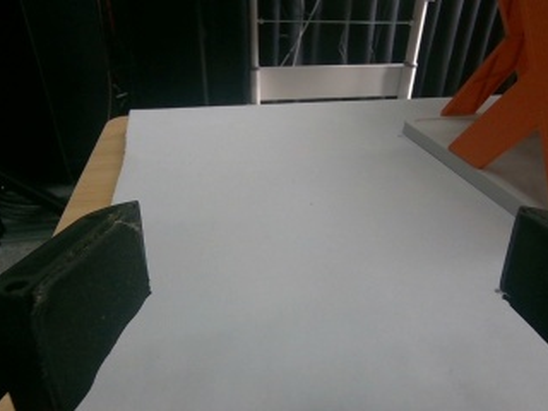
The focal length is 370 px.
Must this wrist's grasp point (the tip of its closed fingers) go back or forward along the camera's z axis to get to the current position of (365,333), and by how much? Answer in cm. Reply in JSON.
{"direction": "forward", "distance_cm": 4.9}

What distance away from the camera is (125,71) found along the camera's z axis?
1.548 metres

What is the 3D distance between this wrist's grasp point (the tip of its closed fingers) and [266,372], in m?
0.070

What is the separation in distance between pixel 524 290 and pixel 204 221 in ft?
0.599

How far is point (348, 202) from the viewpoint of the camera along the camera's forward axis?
25.4 centimetres

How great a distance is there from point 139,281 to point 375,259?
145 millimetres

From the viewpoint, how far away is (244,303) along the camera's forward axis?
0.178 metres

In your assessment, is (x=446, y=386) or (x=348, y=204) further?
(x=348, y=204)

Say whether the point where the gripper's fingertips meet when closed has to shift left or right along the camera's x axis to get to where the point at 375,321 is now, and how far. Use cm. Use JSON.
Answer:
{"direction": "right", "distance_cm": 3.2}

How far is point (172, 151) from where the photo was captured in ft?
1.070

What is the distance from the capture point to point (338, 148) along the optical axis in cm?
33.2

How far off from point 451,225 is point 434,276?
0.178 feet

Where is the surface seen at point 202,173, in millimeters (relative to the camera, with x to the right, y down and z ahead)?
(-55, -24, 291)

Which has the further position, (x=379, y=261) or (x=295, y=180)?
(x=295, y=180)

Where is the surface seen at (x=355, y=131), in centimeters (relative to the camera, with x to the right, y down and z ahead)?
(8.1, -7.4, 36.8)

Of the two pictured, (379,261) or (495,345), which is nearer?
(495,345)

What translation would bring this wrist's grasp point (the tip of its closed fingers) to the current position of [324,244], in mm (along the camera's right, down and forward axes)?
(15, 15, 102)

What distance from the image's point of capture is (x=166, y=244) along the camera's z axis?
21.7 centimetres

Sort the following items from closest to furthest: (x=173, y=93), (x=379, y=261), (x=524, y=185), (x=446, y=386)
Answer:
1. (x=446, y=386)
2. (x=379, y=261)
3. (x=524, y=185)
4. (x=173, y=93)

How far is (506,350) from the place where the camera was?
153mm

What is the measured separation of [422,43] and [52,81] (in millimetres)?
1719

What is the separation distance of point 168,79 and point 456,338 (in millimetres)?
1600

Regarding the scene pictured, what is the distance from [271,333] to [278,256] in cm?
5.2

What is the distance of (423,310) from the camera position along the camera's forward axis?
0.564ft

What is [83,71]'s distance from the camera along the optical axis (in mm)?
1185

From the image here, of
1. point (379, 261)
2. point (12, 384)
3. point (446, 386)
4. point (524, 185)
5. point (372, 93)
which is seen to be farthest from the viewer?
point (372, 93)

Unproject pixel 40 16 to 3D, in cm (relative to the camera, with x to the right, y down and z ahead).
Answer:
(-63.1, -51.2, 102.6)
